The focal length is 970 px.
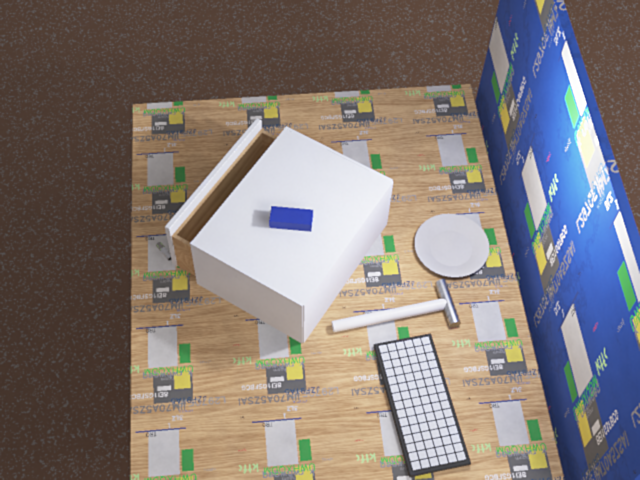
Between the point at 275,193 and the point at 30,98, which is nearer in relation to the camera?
the point at 275,193

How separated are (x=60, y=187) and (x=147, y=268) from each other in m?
1.033

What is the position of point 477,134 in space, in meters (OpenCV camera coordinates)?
(0.397, -0.266, 2.443)

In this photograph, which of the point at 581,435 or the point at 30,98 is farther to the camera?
the point at 30,98

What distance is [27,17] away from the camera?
3.515m

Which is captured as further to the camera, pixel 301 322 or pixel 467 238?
pixel 467 238

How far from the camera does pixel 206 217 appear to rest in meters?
2.208

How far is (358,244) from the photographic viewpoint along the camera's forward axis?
213.9 cm

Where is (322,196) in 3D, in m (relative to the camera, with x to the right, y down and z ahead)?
(0.005, -0.095, 2.122)

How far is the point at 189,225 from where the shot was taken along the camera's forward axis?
2144 millimetres

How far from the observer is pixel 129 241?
3015mm

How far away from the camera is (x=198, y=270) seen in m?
2.134

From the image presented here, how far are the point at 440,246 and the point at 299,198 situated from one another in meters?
0.369

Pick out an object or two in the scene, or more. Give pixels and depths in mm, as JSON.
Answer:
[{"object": "plate", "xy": [452, 245], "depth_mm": 2260}, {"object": "keyboard", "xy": [421, 405], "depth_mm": 2035}]

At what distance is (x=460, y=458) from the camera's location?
6.471 feet

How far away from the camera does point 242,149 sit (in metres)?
2.228

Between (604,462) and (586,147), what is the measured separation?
0.587 metres

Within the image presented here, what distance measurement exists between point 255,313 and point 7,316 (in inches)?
42.12
